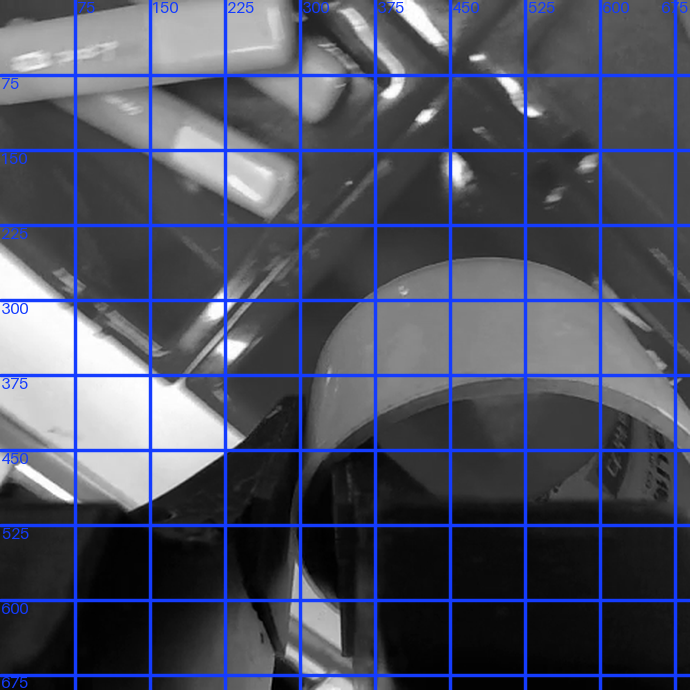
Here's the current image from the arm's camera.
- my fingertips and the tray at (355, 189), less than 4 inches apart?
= Yep
